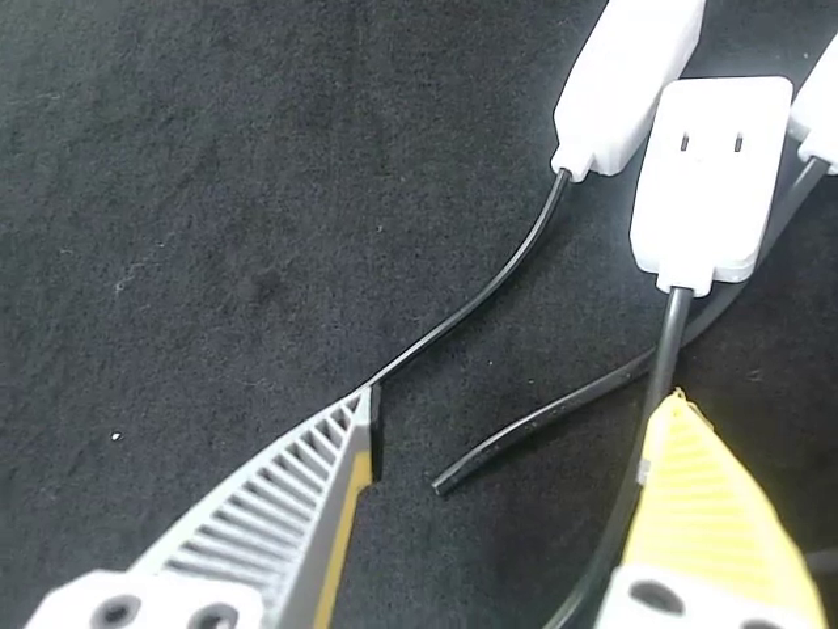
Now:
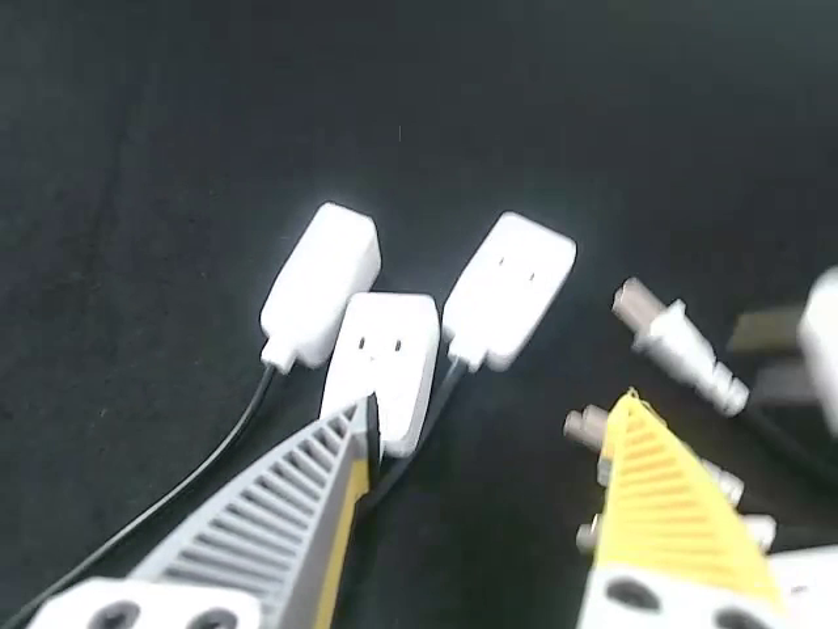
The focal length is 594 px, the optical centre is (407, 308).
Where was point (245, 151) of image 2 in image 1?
out of view
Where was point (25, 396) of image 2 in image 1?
[305, 211]
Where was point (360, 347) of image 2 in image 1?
[682, 148]
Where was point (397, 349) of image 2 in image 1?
[737, 146]
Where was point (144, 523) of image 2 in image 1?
[434, 339]
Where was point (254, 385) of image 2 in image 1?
[543, 198]
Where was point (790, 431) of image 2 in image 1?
out of view
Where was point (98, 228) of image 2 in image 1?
[353, 30]
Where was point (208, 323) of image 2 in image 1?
[480, 129]
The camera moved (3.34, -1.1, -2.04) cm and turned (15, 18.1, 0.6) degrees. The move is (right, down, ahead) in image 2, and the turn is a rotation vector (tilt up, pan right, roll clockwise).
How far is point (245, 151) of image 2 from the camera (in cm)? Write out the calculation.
In image 1: out of view, so can't triangulate
Depth: about 26.8 cm
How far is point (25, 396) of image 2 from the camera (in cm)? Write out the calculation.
In image 1: (305, 211)
Lens distortion: small
Corrected for the turn = (305, 211) rotated by (-15, -18.1, -0.6) degrees = (94, 369)
Disparity in x = 94 - 25 = 69 px
Pixels from centre = 94 - 407 = -313 px
Depth = (focal length * move right - pixels from centre * move ahead) / disparity = (594 * 3.34 - (-313) * (-2.04)) / 69 = (1983.96 - 638.52) / 69 = 1345.44 / 69 = 19.5 cm
